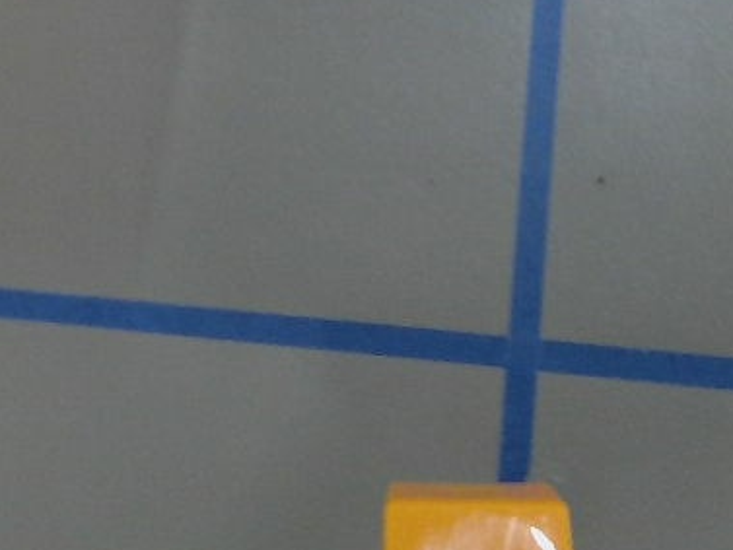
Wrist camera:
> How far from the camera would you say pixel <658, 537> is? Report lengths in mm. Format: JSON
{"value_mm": 274}
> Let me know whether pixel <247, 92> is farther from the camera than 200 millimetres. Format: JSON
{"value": true}
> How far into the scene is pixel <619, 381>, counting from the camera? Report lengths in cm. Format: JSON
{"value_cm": 27.9}
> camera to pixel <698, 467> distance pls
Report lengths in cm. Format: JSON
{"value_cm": 27.4}
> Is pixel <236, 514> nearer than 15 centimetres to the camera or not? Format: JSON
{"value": false}
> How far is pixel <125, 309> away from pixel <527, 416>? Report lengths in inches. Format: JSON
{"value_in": 5.3}
